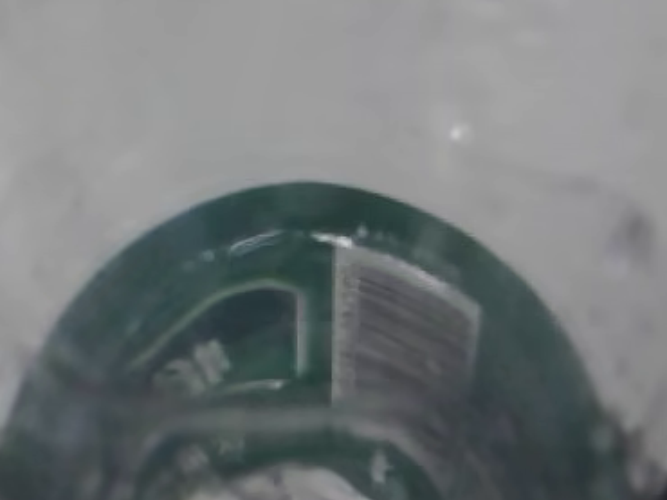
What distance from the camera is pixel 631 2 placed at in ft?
1.289

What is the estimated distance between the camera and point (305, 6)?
1.171ft

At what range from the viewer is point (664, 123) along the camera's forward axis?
41.2 cm

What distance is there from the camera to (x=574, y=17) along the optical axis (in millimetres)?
400

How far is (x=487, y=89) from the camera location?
0.366 m

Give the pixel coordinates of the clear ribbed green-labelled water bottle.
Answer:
(305,314)

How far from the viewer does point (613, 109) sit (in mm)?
412

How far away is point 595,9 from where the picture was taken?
0.397 m

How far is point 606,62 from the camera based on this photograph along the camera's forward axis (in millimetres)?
405
